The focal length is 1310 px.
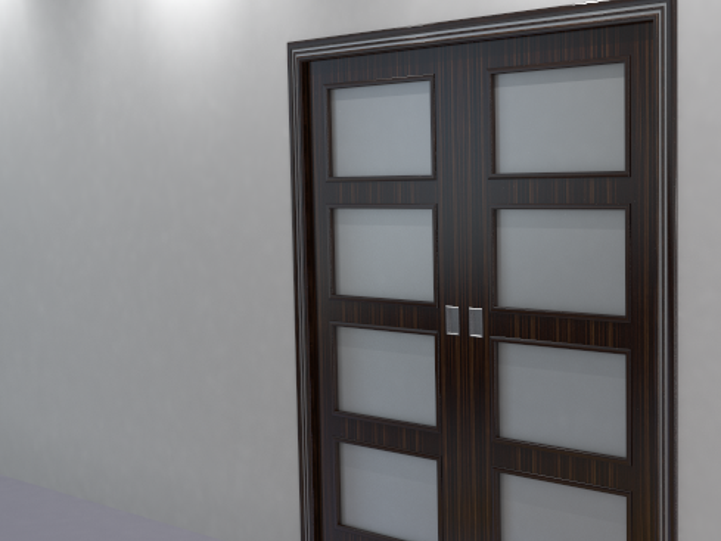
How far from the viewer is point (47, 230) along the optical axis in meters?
6.49

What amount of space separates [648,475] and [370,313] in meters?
1.30

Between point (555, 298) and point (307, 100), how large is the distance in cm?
138

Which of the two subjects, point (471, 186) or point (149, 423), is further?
point (149, 423)

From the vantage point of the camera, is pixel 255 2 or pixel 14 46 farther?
pixel 14 46

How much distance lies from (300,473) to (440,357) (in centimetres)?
91

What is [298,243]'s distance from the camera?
510cm

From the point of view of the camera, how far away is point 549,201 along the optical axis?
4216mm

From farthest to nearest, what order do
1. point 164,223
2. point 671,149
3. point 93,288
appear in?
point 93,288 > point 164,223 > point 671,149

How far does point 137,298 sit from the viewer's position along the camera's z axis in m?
5.96

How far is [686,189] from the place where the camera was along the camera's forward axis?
3.81 metres

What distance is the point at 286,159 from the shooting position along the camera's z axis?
513 cm

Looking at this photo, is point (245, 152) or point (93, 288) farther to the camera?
point (93, 288)

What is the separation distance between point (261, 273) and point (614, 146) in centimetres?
177

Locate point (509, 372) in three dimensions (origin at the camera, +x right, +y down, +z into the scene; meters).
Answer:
(0.51, 0.35, 4.41)

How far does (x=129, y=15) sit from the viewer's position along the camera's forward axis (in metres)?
5.86

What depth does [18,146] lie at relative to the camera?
6.65 meters

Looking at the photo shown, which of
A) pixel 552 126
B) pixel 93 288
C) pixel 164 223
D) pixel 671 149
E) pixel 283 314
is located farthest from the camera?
pixel 93 288

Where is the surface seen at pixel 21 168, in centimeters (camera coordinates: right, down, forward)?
(-170, -51, 664)

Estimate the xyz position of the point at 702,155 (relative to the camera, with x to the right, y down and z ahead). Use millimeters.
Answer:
(993, -334, 3765)

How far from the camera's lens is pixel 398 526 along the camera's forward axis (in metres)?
4.86

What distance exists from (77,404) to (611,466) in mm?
3162

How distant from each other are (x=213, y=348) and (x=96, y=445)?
1096mm
